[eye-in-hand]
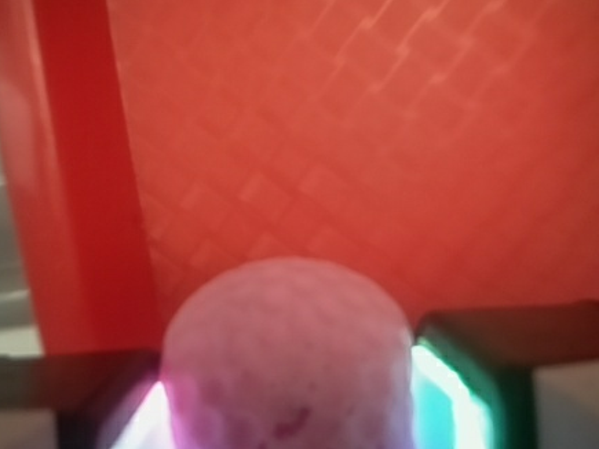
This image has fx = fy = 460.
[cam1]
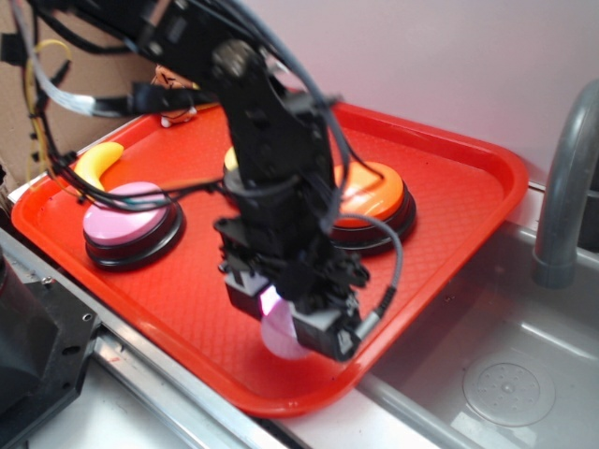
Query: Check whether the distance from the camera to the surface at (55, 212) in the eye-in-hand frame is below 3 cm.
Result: Nope
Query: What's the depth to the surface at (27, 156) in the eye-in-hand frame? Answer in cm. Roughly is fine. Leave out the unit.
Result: 7
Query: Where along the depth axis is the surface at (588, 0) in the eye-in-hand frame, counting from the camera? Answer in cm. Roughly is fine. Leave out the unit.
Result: 8
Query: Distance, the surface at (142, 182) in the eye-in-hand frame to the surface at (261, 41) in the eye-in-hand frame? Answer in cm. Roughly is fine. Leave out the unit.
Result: 3
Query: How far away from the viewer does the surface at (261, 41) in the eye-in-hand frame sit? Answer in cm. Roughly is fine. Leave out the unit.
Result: 8
